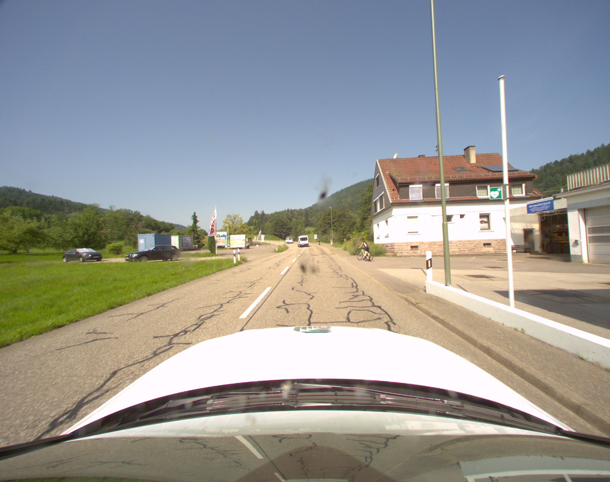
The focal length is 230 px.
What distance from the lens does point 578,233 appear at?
42.5ft

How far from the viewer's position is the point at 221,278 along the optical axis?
989 cm

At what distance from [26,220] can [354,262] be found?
4504 centimetres

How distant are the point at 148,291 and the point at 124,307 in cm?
169

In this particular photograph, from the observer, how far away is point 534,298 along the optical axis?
5.81m

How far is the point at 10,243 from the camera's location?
29.5 meters

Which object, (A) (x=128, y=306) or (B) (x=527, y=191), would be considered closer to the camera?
(A) (x=128, y=306)

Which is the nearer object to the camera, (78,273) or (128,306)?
(128,306)

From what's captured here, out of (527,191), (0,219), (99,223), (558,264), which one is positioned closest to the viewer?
(558,264)

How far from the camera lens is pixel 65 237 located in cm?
3863

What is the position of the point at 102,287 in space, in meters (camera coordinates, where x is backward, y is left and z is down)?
(-8.96, 8.12, 1.87)

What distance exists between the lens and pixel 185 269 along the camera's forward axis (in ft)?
46.9

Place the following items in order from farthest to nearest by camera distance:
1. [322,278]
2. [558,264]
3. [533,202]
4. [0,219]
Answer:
[0,219] → [533,202] → [558,264] → [322,278]

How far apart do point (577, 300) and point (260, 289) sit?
8218mm

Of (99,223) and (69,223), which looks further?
(99,223)

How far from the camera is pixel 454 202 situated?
69.0 ft

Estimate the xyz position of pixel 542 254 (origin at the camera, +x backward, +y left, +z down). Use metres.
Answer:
(-18.75, -19.13, 1.16)

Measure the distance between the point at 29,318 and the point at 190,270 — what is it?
8.56 m

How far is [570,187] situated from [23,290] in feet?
89.8

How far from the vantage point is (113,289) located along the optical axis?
30.0 ft

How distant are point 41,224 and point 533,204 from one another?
2391 inches

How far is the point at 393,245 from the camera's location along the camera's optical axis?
2159cm

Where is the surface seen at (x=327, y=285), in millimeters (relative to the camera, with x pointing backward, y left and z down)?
(-7595, -609, 1496)
